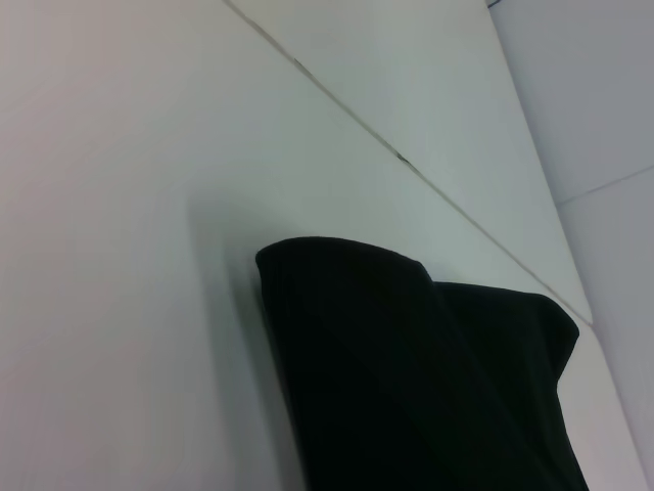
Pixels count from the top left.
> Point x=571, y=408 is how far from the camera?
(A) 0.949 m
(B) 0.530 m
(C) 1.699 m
B
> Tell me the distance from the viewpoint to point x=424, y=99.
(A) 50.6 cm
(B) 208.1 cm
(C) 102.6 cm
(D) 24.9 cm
A
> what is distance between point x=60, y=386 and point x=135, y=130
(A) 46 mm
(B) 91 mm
B
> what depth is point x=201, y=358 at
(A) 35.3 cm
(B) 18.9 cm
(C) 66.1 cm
B
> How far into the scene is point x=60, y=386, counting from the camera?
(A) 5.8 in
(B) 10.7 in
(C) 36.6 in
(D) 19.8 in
A
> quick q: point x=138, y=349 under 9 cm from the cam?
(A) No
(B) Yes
A
